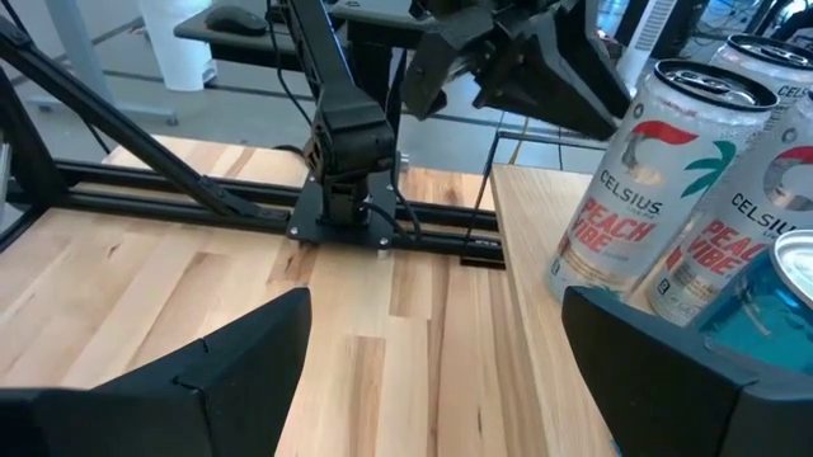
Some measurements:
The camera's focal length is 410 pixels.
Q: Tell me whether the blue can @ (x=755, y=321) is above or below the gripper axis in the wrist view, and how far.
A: down by 0.025 m
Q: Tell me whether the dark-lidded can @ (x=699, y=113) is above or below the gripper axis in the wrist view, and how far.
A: up by 0.041 m
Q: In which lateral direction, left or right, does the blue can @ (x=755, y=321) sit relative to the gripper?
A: right
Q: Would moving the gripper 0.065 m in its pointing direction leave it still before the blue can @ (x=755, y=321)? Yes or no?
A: no
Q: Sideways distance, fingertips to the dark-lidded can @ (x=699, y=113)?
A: right by 0.122 m
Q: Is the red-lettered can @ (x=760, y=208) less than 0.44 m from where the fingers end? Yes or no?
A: yes
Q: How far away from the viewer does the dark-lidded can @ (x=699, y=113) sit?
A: ~0.183 m
